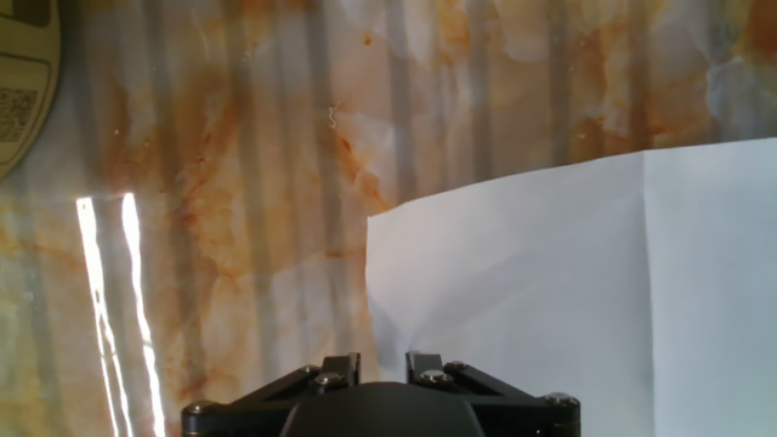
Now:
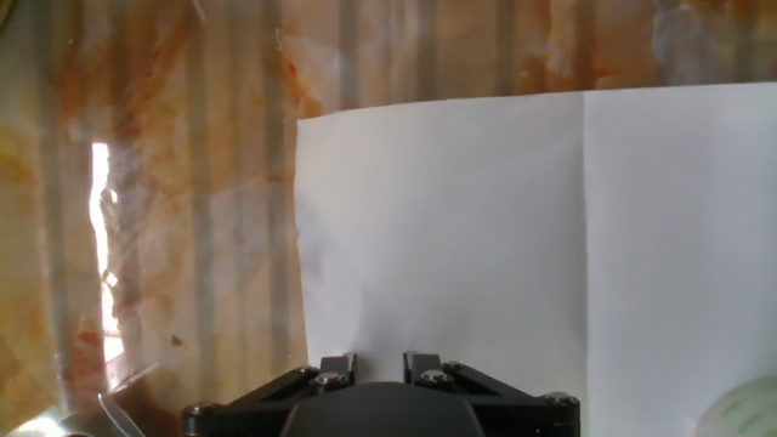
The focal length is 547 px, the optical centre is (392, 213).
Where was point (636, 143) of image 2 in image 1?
[695, 198]
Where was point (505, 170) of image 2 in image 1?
[565, 232]
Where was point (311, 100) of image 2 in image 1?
[367, 175]
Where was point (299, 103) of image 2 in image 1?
[355, 179]
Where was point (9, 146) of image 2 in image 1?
[60, 240]
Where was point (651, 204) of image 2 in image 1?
[711, 257]
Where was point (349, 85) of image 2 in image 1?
[404, 157]
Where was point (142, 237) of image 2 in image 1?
[205, 321]
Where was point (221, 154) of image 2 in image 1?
[279, 234]
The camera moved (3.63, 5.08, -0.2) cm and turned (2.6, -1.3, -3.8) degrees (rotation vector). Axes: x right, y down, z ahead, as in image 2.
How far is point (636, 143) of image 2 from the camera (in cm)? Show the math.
Match in image 1: (695, 198)
Lens distortion: small
Without the rotation = (695, 198) rotated by (-2.6, 1.3, 3.8) degrees = (711, 244)
Disparity in y = 244 − 143 = 101 px
Pixels from centre = 244 − 213 = 31 px
Depth = (focal length × move down − pixels from centre × move ahead) ÷ disparity = (547 × 5.08 − 31 × (-0.2)) ÷ 101 = (2778.76 − (-6.2)) ÷ 101 = 2784.96 ÷ 101 = 27.6 cm
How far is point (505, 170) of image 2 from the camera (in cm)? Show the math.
Match in image 1: (565, 232)
Lens distortion: small
Without the rotation = (565, 232) rotated by (-2.6, 1.3, 3.8) degrees = (577, 269)
Disparity in y = 269 − 170 = 99 px
Pixels from centre = 269 − 213 = 56 px
Depth = (focal length × move down − pixels from centre × move ahead) ÷ disparity = (547 × 5.08 − 56 × (-0.2)) ÷ 99 = (2778.76 − (-11.2)) ÷ 99 = 2789.96 ÷ 99 = 28.2 cm
